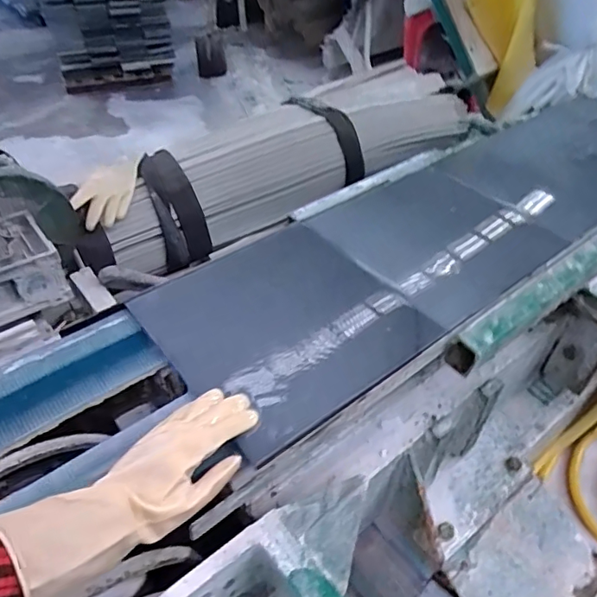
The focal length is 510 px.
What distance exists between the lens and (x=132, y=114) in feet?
7.357

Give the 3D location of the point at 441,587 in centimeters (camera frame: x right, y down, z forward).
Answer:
(22.9, 46.3, 81.1)

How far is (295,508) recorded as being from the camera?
582 millimetres

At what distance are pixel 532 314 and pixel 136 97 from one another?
2245mm

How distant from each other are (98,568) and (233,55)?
2.441 m

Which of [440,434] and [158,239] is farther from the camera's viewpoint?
[158,239]

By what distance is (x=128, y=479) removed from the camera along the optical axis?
0.478m

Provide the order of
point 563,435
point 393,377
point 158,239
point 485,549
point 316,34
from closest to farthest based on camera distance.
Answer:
point 393,377 → point 485,549 → point 158,239 → point 563,435 → point 316,34

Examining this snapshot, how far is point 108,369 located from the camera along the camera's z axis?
0.641 meters

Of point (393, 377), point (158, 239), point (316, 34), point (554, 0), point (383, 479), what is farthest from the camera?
point (316, 34)

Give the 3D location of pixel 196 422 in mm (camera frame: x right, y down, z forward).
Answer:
(-108, 132, 548)

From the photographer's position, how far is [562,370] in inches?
39.17

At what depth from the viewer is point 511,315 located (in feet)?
2.295

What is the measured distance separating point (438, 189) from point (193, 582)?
31.36 inches

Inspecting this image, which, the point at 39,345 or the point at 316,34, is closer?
the point at 39,345

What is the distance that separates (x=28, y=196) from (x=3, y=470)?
37.8cm

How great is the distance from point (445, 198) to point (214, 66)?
2.041 metres

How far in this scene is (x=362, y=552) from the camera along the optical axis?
941mm

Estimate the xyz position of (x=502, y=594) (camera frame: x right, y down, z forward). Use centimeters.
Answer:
(32.1, 46.7, 79.8)

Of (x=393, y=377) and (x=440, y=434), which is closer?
(x=393, y=377)

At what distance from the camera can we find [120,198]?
976 mm

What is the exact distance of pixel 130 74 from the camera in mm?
2220

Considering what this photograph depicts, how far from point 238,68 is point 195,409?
7.182 feet
